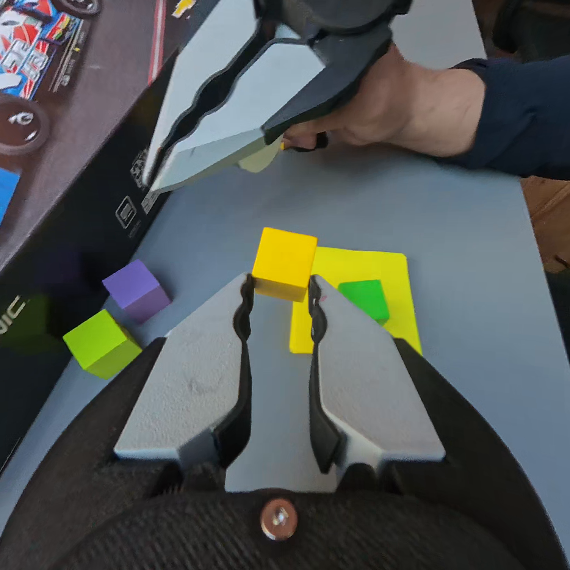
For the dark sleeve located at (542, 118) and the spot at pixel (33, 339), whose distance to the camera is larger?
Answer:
dark sleeve located at (542, 118)
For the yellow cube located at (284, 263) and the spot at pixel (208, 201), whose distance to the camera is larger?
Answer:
spot at pixel (208, 201)
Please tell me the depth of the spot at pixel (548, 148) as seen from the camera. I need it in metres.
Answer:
0.252
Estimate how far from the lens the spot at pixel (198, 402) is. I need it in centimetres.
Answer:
7.1
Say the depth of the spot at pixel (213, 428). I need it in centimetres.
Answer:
6.5
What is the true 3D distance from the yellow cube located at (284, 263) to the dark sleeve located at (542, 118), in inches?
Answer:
9.6
